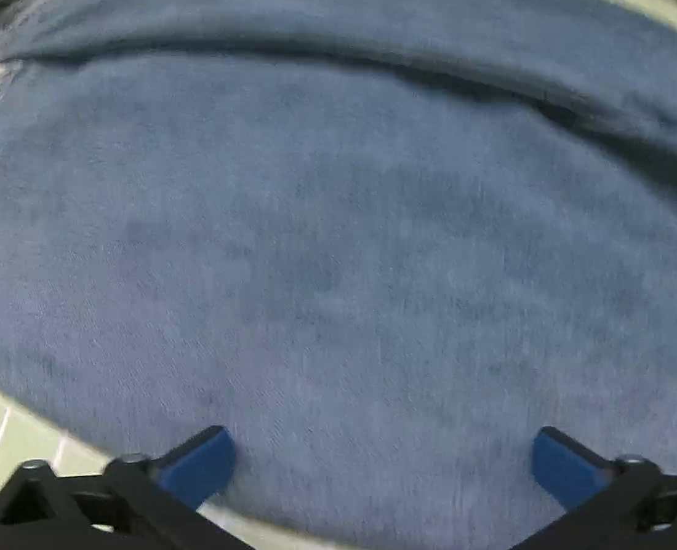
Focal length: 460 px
Of the spot at (121, 34) and the spot at (517, 442), the camera is farther from the spot at (121, 34).
Taking depth into account, the spot at (95, 388) and the spot at (95, 379) are 4 millimetres apart.
As far as I can tell, the spot at (306, 138) is 207 millimetres from the camera.
The distance of the spot at (517, 442) from the spot at (306, 138) is about 157 millimetres.
Of the spot at (95, 379) and the spot at (73, 167), the one in front from the camera's view is the spot at (95, 379).
The spot at (641, 104) sits 216 millimetres from the camera.
